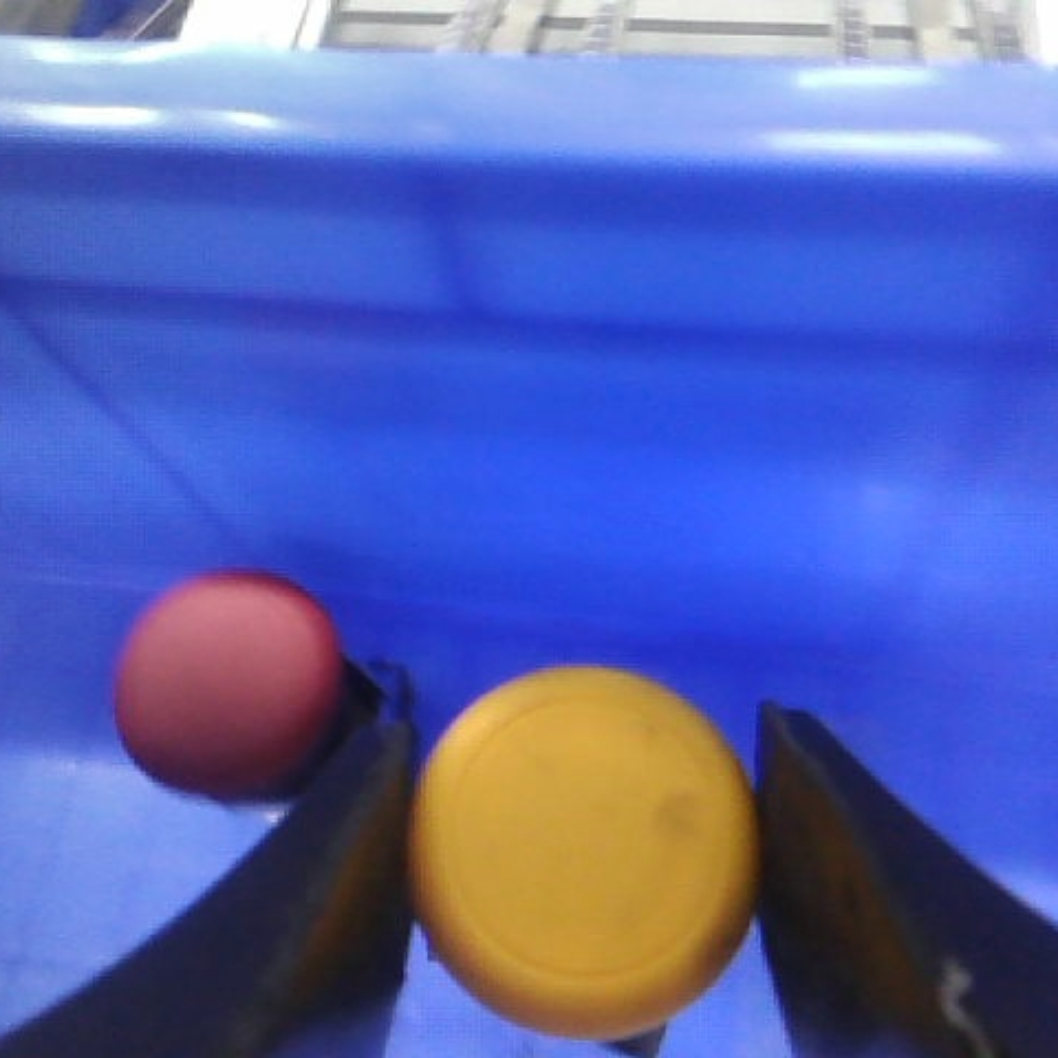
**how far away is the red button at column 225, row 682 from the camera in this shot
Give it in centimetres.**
Roughly 18 centimetres.

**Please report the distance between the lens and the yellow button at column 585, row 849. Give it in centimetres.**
Roughly 11 centimetres.

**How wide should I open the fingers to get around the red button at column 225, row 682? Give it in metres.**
Roughly 0.04 metres.

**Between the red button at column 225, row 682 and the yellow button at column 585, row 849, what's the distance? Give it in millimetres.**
Roughly 92 millimetres.

